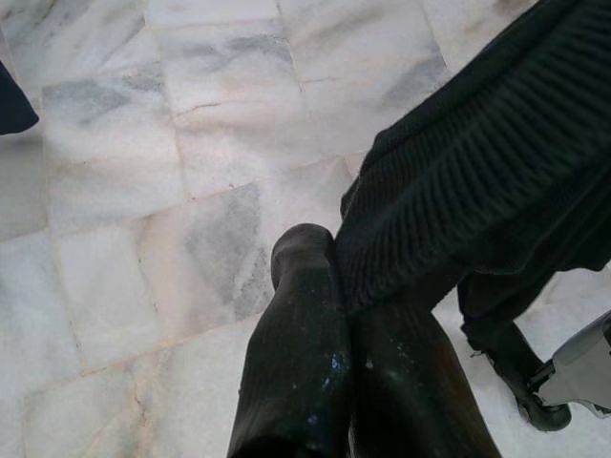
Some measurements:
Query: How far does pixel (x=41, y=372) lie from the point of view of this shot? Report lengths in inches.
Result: 25.2 inches
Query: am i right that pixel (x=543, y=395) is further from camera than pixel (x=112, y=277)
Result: No
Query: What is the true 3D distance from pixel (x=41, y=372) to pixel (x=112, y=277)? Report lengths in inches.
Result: 7.4 inches
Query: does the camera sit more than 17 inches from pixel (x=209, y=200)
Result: Yes
